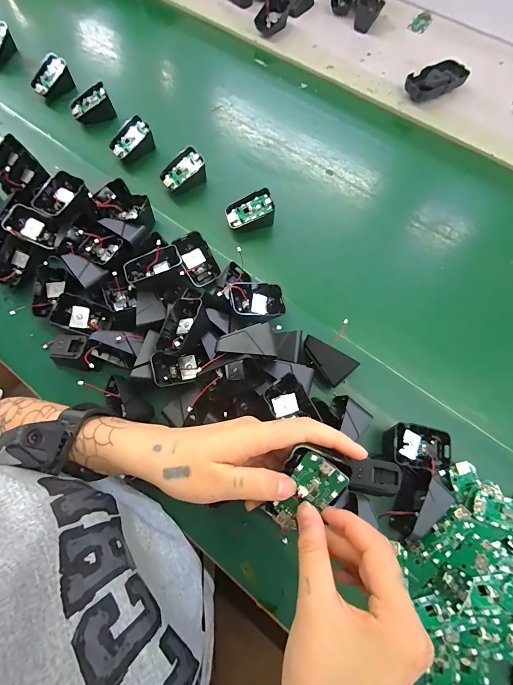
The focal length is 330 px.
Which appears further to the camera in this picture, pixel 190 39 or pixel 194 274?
pixel 190 39

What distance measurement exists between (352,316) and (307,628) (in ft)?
1.364

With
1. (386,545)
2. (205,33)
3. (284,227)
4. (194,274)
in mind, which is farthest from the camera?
(205,33)

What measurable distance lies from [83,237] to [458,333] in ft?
1.850

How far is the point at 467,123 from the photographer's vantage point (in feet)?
1.870

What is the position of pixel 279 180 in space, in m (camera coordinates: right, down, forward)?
(0.036, -0.255, 0.525)

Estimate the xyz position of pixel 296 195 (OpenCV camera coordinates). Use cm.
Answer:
(6.2, -22.7, 51.8)

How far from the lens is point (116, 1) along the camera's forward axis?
785mm

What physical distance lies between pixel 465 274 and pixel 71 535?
56.3 cm

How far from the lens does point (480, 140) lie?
21.93 inches

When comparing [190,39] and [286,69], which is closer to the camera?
[286,69]

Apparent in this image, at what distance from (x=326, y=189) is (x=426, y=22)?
46.8cm

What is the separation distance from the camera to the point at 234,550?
36.4 centimetres

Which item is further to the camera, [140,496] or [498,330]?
[498,330]

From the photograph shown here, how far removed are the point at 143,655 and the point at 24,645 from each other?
7.5 centimetres

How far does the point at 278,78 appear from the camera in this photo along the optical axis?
2.068 ft

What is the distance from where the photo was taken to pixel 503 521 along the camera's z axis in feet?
1.113

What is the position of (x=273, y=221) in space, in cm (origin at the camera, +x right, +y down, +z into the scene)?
(2.6, -18.2, 50.2)

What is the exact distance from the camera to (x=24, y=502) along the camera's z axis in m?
0.212

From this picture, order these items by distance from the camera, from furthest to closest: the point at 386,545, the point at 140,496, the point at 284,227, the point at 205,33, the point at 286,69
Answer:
1. the point at 205,33
2. the point at 286,69
3. the point at 284,227
4. the point at 140,496
5. the point at 386,545

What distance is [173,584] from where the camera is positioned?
1.037ft

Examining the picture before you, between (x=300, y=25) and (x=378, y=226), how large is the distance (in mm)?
508

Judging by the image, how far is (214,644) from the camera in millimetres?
436
